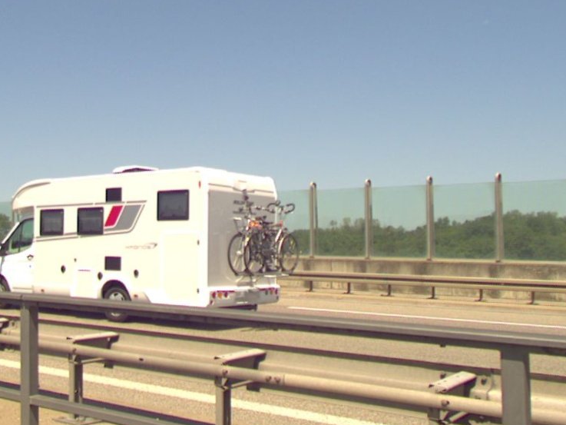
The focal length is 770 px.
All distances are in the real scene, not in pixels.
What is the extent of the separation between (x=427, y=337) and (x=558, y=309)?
8.48 meters

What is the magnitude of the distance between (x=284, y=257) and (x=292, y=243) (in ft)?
0.87

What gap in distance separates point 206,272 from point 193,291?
45 cm

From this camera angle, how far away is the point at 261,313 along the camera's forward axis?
12.5 meters

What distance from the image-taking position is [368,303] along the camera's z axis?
1216 cm

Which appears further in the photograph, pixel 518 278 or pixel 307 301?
pixel 518 278

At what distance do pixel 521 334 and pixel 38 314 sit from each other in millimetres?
9353

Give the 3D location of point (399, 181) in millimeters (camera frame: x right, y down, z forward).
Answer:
(1934, -510, 13747)

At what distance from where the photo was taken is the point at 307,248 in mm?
12024

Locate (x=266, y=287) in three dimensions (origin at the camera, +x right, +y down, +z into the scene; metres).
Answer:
(-0.30, 1.15, 12.37)

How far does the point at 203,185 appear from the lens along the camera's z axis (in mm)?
13102

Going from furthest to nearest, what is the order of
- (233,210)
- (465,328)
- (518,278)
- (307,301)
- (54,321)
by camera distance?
(518,278) → (465,328) → (54,321) → (233,210) → (307,301)

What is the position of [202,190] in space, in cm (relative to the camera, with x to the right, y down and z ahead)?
(-140, -37, 1313)

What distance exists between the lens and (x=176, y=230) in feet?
44.0

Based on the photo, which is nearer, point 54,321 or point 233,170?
point 233,170

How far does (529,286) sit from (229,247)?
1163 centimetres

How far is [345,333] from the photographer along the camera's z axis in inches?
547

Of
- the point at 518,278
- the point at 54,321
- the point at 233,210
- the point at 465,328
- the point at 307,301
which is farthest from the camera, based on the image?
the point at 518,278

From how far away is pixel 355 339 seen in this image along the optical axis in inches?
499

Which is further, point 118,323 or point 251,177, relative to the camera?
point 118,323

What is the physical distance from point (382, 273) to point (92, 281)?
579 centimetres

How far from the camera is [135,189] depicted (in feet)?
45.7

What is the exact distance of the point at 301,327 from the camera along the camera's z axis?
14505 millimetres
